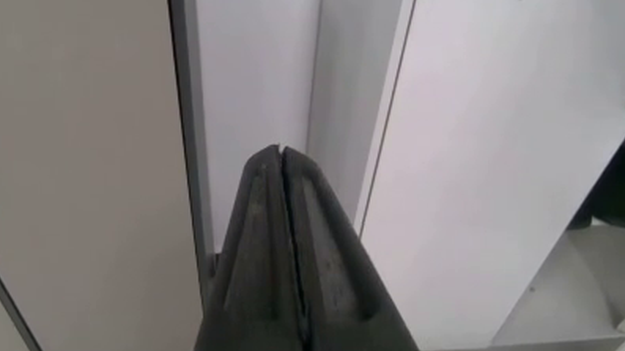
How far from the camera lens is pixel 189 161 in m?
0.538

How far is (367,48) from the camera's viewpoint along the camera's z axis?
55.5 centimetres

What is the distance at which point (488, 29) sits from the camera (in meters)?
0.487

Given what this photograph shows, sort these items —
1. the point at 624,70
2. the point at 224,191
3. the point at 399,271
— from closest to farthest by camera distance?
1. the point at 624,70
2. the point at 399,271
3. the point at 224,191

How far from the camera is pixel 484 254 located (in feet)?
2.381

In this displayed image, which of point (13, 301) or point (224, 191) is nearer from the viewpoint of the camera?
point (13, 301)

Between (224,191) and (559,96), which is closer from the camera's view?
(559,96)

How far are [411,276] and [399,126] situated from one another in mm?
277

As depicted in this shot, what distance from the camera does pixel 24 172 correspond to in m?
0.504

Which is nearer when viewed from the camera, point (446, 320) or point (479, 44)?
point (479, 44)

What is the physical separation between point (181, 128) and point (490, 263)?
0.474 meters

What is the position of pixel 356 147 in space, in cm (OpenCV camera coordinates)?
(4.8, -3.2, 61.5)

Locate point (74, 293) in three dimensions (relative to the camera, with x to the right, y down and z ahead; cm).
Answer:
(-32.3, 16.1, 65.8)

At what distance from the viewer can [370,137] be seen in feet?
1.852

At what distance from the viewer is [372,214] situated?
0.640 meters

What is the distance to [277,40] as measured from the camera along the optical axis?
796mm

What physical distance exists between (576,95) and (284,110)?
0.454 metres

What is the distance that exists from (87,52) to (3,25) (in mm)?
69

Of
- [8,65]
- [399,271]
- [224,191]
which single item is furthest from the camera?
[224,191]

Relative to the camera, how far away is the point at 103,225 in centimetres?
58.0

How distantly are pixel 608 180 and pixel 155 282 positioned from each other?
28.37 inches

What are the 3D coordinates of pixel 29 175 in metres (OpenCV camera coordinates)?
(-0.300, 0.000, 0.509)

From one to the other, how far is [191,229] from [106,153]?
0.490 ft
